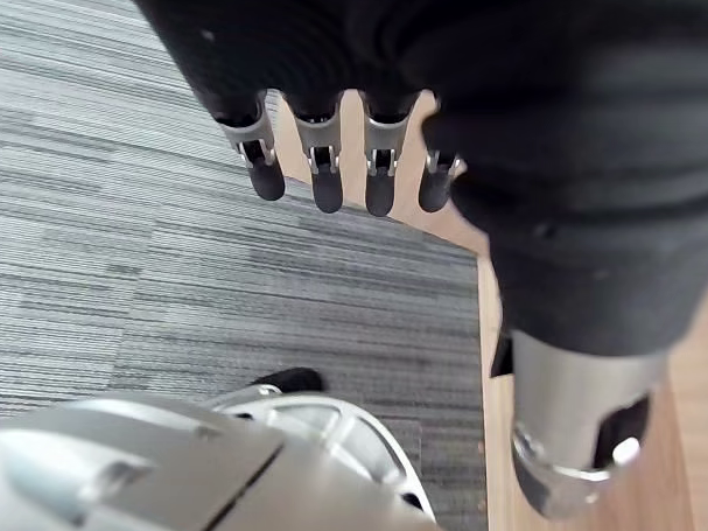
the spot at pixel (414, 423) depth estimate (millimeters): 570
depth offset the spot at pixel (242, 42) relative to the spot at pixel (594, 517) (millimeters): -453
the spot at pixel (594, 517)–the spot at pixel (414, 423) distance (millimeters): 301
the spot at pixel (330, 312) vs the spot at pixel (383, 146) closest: spot at pixel (383, 146)
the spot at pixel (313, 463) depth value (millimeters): 98
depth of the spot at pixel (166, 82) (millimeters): 672
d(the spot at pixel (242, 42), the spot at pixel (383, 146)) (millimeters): 86
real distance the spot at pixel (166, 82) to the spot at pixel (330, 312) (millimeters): 521
